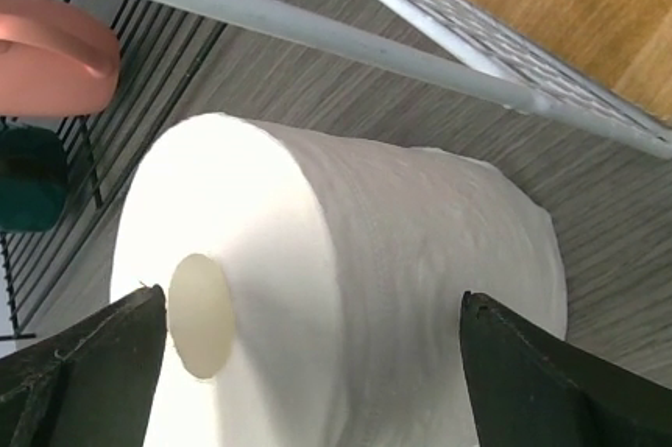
Operator: How far forward must the end effector still travel before its fingertips draw even with the cup near (14, 52)? (in cm)
Robot: 21.4 centimeters
Operator: whats the distance gripper tips -> the white roll near (315, 257)
(in cm)
Robot: 2.6 centimeters
